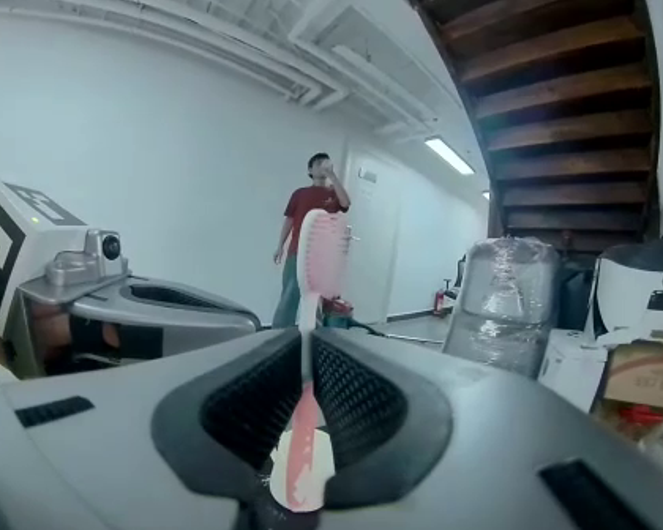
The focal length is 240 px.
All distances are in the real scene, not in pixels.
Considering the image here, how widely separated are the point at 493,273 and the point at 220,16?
273.2 cm

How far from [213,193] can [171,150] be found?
0.480m

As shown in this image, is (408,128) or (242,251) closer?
(242,251)

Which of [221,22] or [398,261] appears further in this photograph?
[398,261]

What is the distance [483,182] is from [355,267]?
338.5cm

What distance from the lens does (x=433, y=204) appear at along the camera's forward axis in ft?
12.198

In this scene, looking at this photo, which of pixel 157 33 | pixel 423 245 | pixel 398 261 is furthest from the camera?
pixel 423 245

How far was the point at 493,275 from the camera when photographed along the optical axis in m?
1.219

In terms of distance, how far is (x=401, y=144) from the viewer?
3.041 meters

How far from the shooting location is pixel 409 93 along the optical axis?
5.766ft

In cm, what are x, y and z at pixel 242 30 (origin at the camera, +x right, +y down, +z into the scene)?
(-61.1, -163.8, 110.3)

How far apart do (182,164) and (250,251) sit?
91.7 cm

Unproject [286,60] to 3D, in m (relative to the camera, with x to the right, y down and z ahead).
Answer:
(-0.326, -1.579, 1.405)

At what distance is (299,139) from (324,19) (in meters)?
1.124

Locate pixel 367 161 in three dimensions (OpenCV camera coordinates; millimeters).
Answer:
(447, -1226, 2668)

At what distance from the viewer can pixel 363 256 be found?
112.69 inches

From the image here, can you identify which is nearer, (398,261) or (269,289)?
(269,289)

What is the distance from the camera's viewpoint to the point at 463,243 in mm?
4641

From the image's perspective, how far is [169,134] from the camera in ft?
4.562

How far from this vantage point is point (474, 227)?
494.4 cm

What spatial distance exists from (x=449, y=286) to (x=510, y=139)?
3496mm

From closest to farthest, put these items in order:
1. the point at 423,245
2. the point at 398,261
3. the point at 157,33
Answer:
1. the point at 157,33
2. the point at 398,261
3. the point at 423,245

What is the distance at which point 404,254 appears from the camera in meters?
3.386
